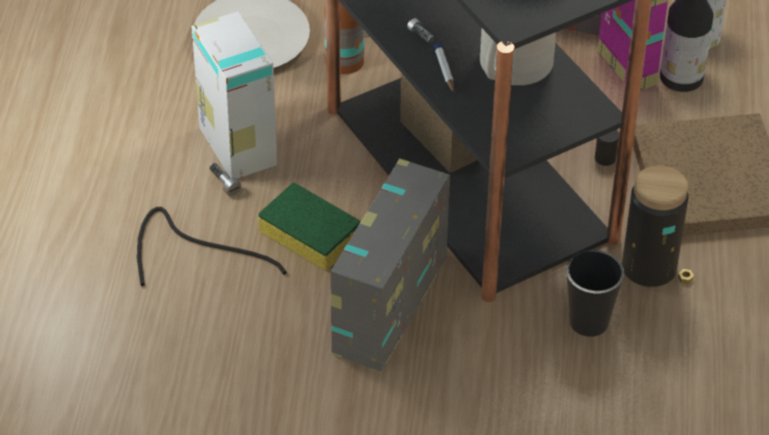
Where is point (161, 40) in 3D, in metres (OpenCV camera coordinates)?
(-0.302, -0.240, 3.001)

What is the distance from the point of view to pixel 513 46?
2.40 meters

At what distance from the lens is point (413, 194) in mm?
2604

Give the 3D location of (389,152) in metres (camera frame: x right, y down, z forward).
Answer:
(0.006, -0.083, 2.847)

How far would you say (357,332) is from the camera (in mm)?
2579

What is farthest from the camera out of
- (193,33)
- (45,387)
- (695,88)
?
(695,88)

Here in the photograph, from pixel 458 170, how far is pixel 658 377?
0.40 meters

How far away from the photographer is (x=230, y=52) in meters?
2.72

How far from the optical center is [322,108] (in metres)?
2.92

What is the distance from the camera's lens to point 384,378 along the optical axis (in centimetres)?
260.8

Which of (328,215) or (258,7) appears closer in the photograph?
(328,215)

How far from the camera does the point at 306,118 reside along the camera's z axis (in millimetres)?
2902

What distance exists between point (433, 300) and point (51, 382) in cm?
47.0

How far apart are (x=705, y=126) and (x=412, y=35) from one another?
0.43m

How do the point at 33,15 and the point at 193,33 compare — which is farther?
the point at 33,15

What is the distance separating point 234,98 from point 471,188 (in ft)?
1.07

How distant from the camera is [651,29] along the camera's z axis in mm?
2864

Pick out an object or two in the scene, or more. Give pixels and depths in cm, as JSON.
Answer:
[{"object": "box", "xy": [235, 94], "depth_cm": 271.8}]
